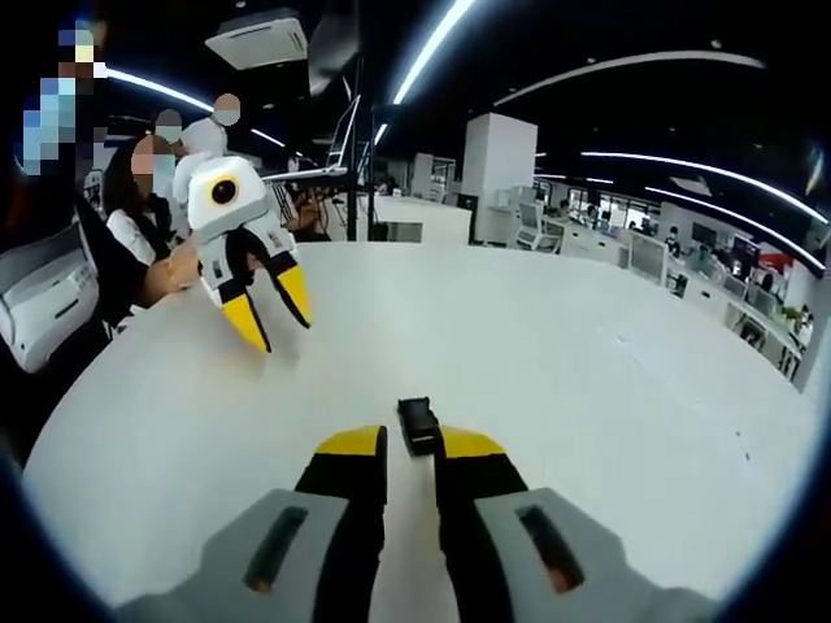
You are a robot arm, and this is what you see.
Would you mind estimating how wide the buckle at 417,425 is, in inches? 0.8 in
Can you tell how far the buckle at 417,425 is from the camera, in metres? 0.143 m
